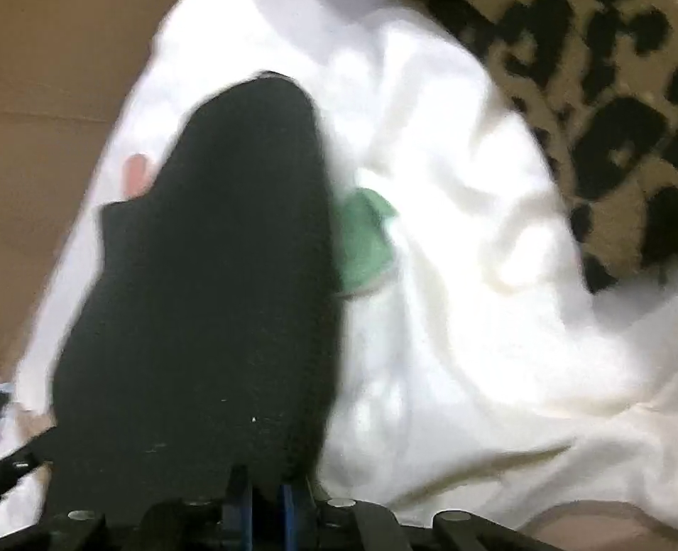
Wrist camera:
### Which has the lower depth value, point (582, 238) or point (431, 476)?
point (582, 238)

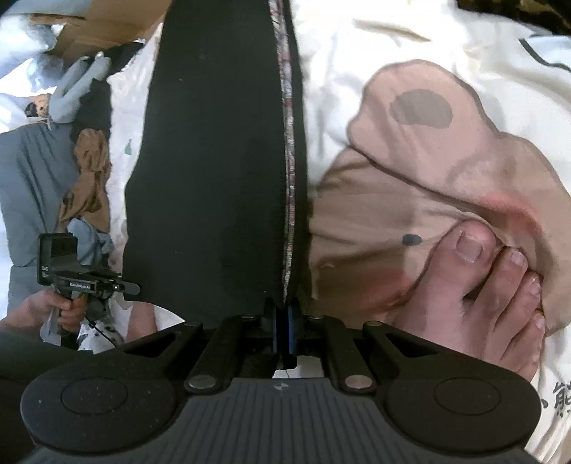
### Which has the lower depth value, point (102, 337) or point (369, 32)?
point (369, 32)

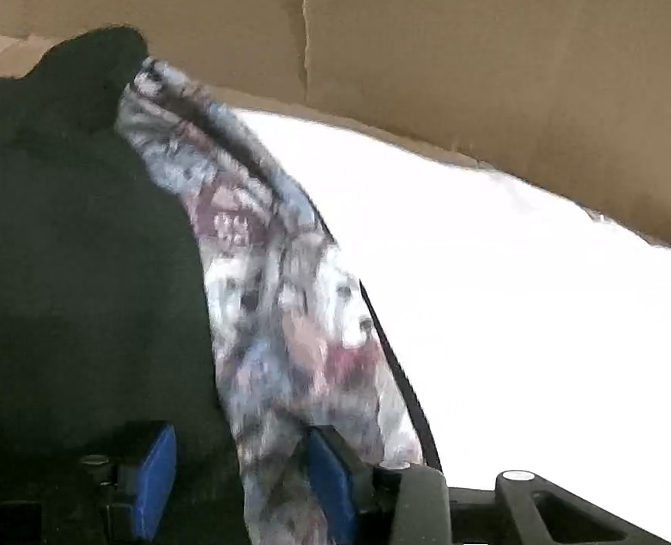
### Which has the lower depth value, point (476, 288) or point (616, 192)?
point (476, 288)

